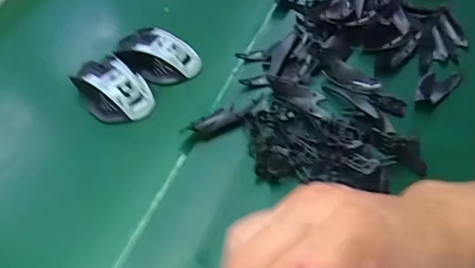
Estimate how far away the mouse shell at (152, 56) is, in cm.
58.2
